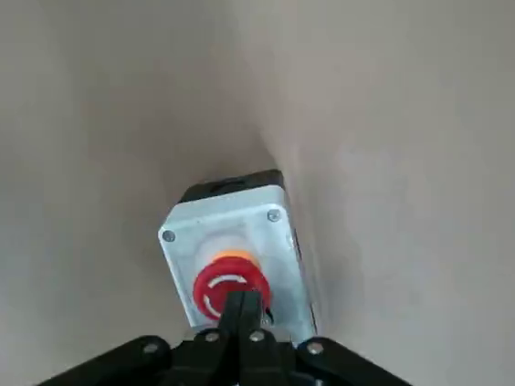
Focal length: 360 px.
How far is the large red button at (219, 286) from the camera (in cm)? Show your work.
Physical size: about 3.7 cm
Edges: (193, 291), (267, 279)
Apparent size = sqrt((267 - 193)^2 + (291 - 279)^2) = 75 px
Distance = focal length * physical size / apparent size = 360 * 3.7 / 75 = 17.8 cm
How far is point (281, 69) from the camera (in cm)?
22.3
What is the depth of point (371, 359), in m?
0.30
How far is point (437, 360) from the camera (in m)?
0.30
